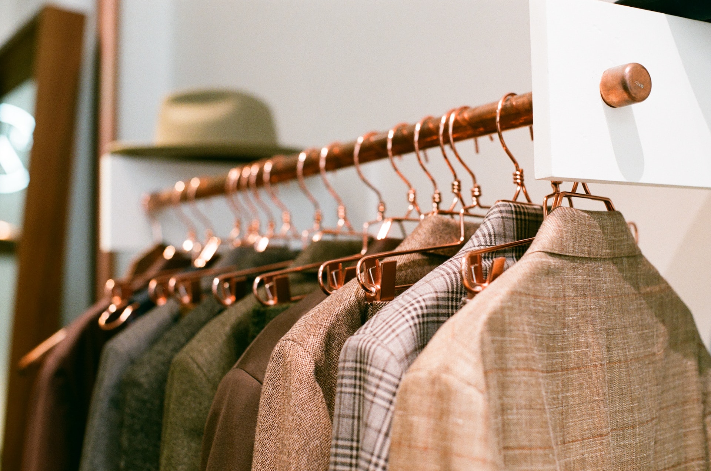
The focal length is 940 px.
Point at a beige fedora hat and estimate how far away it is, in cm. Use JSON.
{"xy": [211, 127], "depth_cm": 171.2}
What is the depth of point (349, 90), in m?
1.69
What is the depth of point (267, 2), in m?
2.01
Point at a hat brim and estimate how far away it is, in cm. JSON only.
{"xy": [203, 152], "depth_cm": 166.6}
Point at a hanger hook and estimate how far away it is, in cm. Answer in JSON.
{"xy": [507, 152], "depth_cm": 98.0}
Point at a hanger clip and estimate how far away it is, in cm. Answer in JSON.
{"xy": [477, 273], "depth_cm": 83.2}
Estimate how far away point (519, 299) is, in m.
0.78
